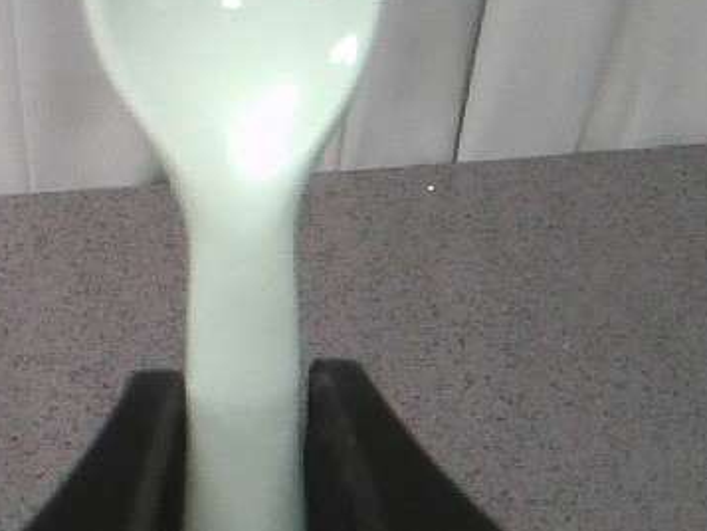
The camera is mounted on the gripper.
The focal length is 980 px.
Measured from the camera, the closer of the surface at (x=644, y=458) and the surface at (x=135, y=98) is the surface at (x=135, y=98).
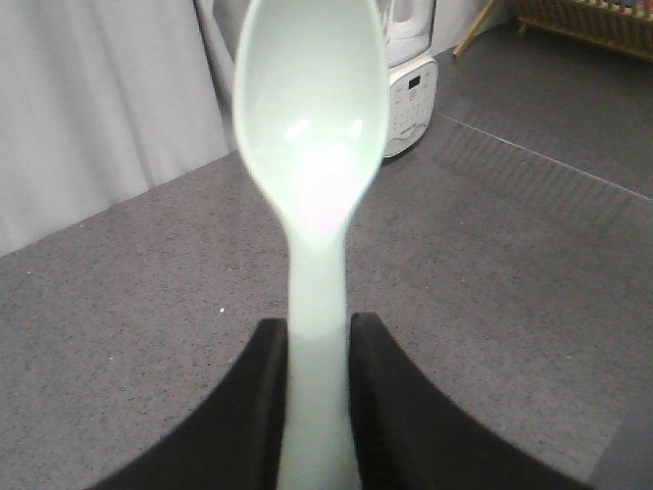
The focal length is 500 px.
Measured from the camera, the closer of the surface at (x=601, y=145) and the surface at (x=136, y=424) is the surface at (x=136, y=424).
